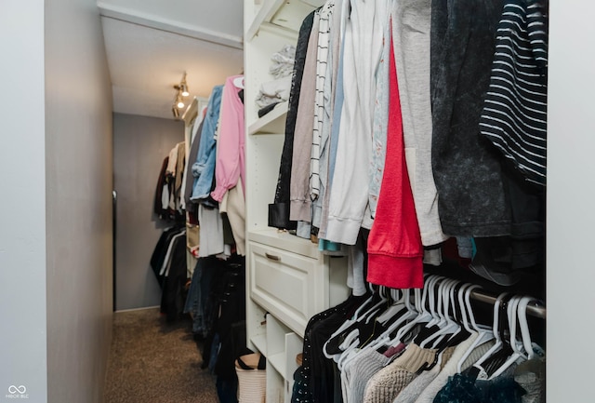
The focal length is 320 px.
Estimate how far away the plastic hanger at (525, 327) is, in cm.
57.0
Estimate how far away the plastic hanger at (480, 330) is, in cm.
67.6
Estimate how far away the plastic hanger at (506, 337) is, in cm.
60.6
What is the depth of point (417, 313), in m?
0.788
